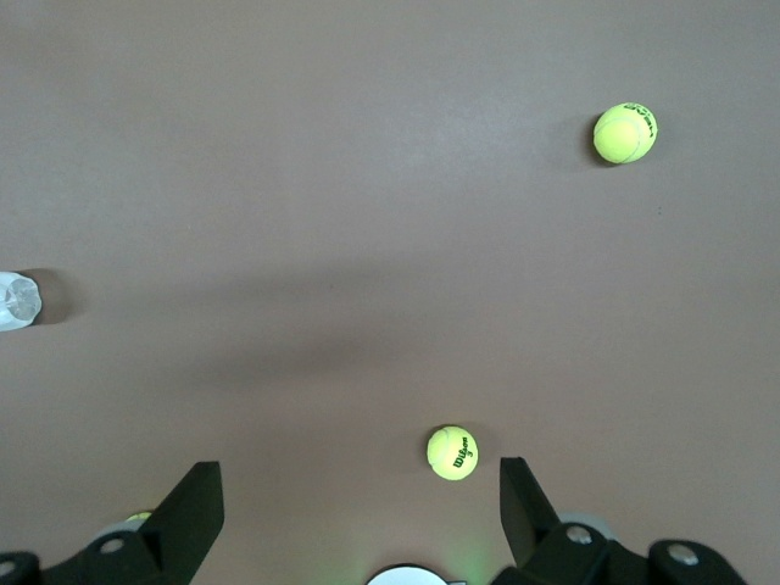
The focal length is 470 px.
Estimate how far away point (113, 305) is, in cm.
62.6
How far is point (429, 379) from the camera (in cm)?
64.7
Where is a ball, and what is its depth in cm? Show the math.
Position in the image: (627, 128)
Edge pixels: (605, 112), (645, 153)
Size in pixels = sqrt((645 - 605)**2 + (153 - 112)**2) = 57 px
Actual size ~ 6.5 cm
Distance = focal length * actual size / size in pixels = 470 * 6.5 / 57 = 53.6 cm
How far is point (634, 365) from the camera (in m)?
0.641
